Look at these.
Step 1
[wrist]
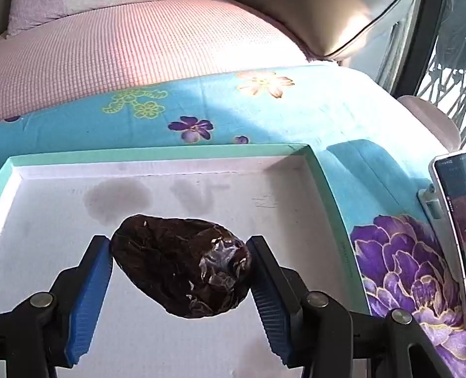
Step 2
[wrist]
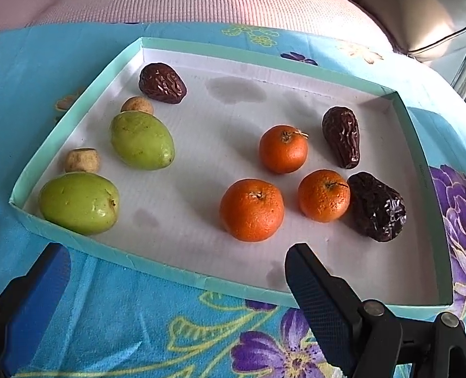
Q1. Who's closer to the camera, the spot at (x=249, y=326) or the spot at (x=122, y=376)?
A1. Comparing the spot at (x=249, y=326) with the spot at (x=122, y=376), the nearer to the camera is the spot at (x=122, y=376).

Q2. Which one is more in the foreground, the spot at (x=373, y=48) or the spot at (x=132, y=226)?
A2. Of the spot at (x=373, y=48) and the spot at (x=132, y=226), the one in front from the camera's view is the spot at (x=132, y=226).

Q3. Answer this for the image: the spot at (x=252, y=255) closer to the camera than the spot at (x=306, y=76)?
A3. yes

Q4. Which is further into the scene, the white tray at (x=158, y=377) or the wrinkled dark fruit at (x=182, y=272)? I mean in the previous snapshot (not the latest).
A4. When the white tray at (x=158, y=377) and the wrinkled dark fruit at (x=182, y=272) are compared by camera distance, the farther is the white tray.

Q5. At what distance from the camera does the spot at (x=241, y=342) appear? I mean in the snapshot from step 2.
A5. The estimated depth of the spot at (x=241, y=342) from the camera is 153 mm.

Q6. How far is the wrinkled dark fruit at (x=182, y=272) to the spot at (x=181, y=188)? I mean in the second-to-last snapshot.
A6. As the crow flies, the wrinkled dark fruit at (x=182, y=272) to the spot at (x=181, y=188) is 174 mm.

